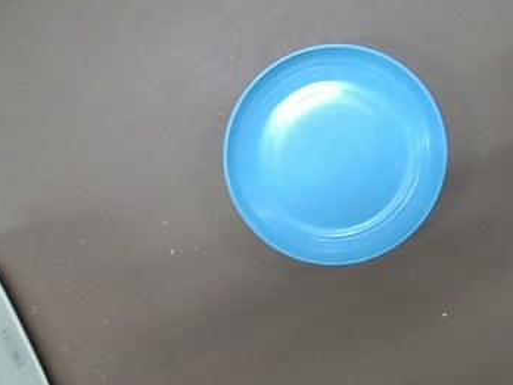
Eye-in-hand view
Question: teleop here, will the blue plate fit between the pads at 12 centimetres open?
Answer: No.

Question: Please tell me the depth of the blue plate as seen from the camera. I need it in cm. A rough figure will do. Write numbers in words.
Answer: Fifty-three centimetres.

